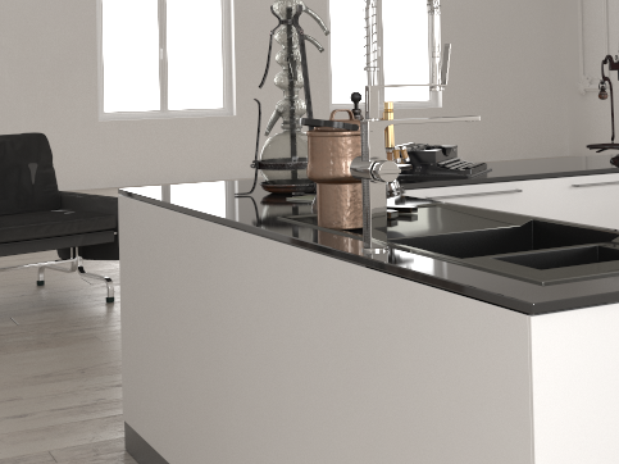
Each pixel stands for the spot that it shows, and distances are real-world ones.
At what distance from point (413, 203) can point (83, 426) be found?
1.80 m

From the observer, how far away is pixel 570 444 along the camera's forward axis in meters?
1.81

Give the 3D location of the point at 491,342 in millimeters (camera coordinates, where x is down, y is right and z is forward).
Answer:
(178, 296, 1864)

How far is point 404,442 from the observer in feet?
7.14

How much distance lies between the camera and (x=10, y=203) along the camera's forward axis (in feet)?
23.0

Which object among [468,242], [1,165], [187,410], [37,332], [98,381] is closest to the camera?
[468,242]

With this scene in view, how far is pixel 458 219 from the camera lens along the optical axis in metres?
2.83

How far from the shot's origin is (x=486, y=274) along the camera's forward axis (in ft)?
6.59

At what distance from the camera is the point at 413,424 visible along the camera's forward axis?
2.14 m

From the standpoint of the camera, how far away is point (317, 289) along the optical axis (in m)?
2.49

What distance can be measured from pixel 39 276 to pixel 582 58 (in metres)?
11.1

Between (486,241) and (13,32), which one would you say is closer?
(486,241)

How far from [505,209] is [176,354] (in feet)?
4.09

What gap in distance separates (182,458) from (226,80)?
38.7ft

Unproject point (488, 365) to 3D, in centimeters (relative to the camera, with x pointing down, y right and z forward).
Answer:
(22, 29, 188)

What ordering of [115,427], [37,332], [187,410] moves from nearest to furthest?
1. [187,410]
2. [115,427]
3. [37,332]

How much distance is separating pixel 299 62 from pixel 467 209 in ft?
2.84

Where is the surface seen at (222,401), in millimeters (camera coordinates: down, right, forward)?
(437, -223, 3112)

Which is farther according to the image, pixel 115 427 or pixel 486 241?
pixel 115 427

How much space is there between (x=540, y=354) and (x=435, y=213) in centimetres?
122

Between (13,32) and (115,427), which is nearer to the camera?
(115,427)

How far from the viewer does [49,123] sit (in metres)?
14.0

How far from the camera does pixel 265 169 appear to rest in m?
3.55
